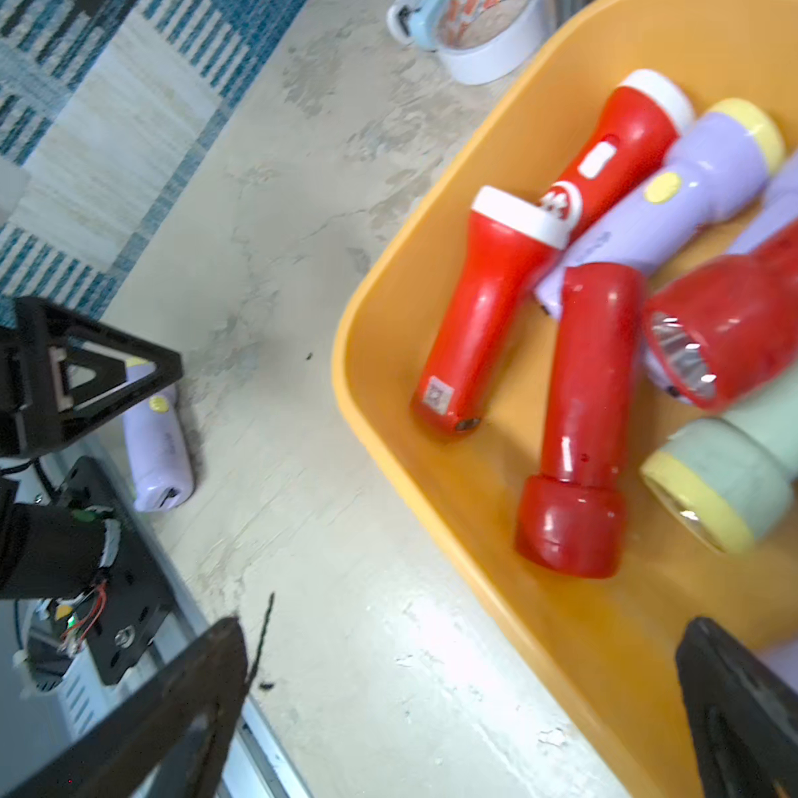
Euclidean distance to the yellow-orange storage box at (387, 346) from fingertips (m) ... 0.18
